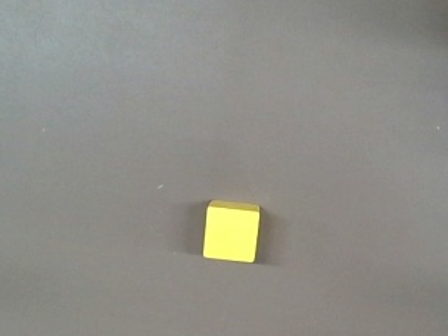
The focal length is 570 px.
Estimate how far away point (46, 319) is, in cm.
61.7
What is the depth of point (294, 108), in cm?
56.4
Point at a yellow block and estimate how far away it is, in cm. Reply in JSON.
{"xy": [233, 223], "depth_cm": 54.1}
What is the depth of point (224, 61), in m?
0.557
